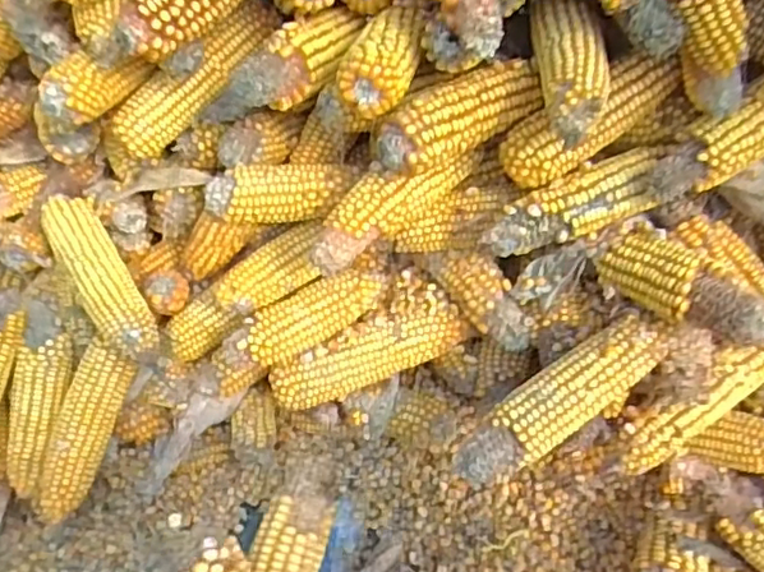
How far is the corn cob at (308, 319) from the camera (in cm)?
61.5
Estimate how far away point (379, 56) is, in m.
0.507
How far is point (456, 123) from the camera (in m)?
0.507
